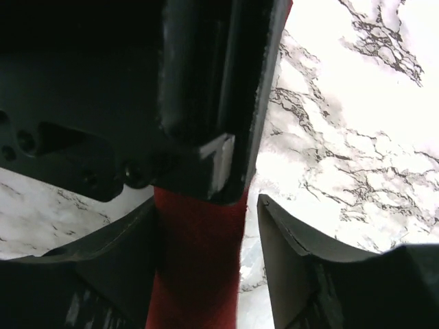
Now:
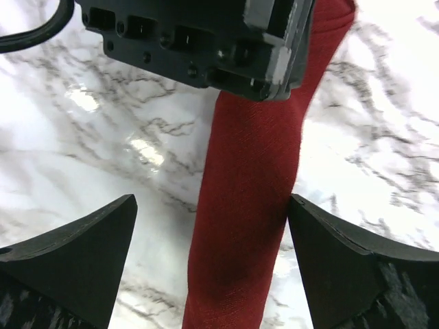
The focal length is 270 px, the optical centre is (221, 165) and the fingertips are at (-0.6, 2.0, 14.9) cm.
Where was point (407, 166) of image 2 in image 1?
[351, 182]
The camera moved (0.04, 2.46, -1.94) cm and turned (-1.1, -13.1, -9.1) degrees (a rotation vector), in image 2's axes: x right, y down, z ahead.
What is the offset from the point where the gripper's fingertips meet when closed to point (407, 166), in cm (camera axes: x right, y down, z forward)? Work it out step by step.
In image 1: (351, 182)
Lens distortion: small
Corrected for the turn = (351, 182) rotated by (1.1, 13.1, 9.1) degrees = (433, 208)
Disparity in y = 208 - 166 = 42 px
Pixels from centre = 208 - 165 = 43 px
Depth = (focal length · move down - pixels from centre · move ahead) / disparity = (270 · 2.46 - 43 · (-1.94)) / 42 = (664.2 - (-83.42)) / 42 = 747.62 / 42 = 17.8 cm
Right of the camera ≈ 12.5 cm
Down from the camera ≈ 0.1 cm
From the fingertips = (right, down, depth) - fingertips = (12.5, 0.1, 17.8) - (-0.6, 2.0, 14.9) = (13.1, -1.9, 2.9) cm
Is that point where the fingertips would close? no
